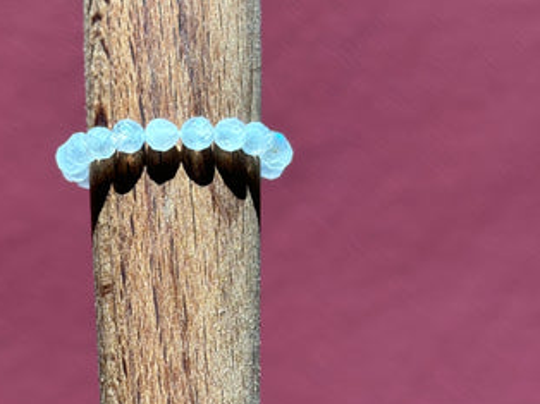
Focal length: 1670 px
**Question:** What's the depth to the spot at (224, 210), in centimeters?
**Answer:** 17.7

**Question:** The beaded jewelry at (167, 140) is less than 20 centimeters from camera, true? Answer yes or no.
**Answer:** Yes.

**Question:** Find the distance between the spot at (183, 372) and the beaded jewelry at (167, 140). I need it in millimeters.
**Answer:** 24

